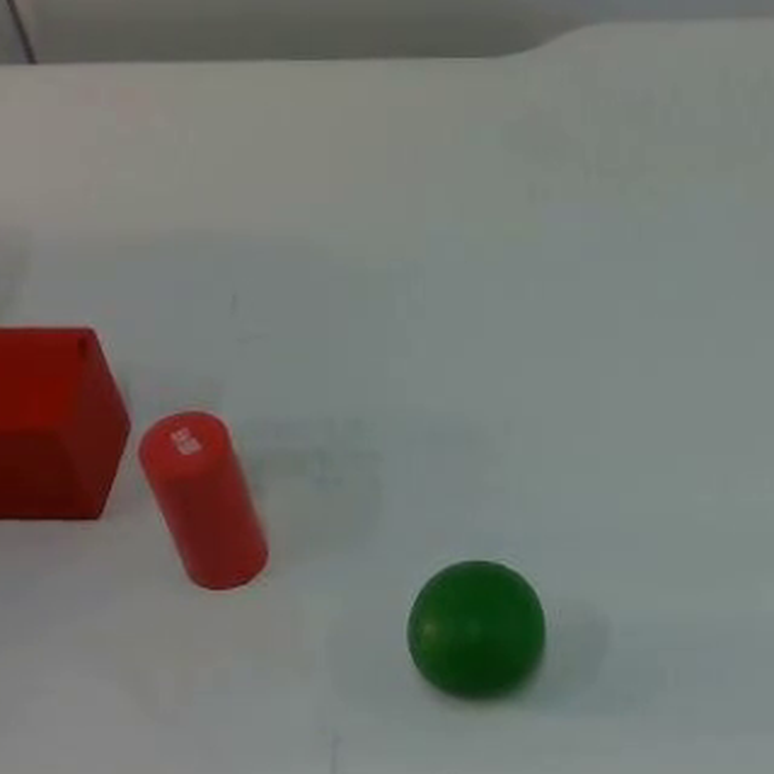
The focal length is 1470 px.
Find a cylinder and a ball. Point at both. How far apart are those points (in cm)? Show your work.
Cylinder: pixel (206, 499), depth ≈ 47.0 cm
Ball: pixel (477, 627), depth ≈ 44.8 cm
Gap in the image plane ≈ 9.6 cm
Depth gap = 47.0 - 44.8 = 2.2 cm
Straight-line distance = √(gap in the image plane² + depth gap²) = √(9.6² + 2.2²) = 9.8 cm
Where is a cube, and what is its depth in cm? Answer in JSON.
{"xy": [27, 424], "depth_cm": 49.1}
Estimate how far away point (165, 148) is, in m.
0.671
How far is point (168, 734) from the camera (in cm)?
46.6
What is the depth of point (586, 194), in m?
0.638
